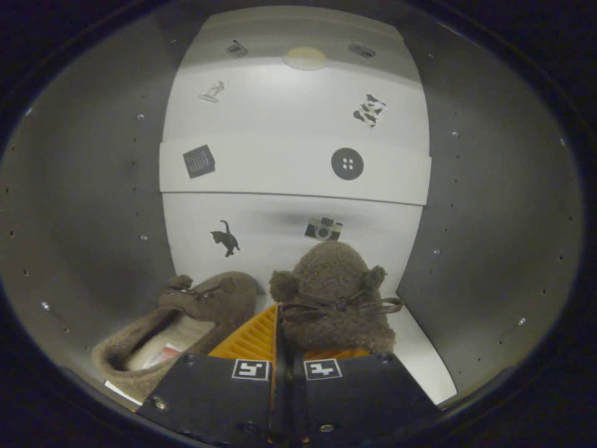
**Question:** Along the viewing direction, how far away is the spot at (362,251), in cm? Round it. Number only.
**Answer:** 26

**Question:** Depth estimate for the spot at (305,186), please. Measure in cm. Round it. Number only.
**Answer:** 22

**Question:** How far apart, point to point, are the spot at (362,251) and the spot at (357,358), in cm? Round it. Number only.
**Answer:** 20

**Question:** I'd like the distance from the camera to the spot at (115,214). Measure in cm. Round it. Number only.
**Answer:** 14

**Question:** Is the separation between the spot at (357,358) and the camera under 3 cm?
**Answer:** nope

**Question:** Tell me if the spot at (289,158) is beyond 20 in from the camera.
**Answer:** nope

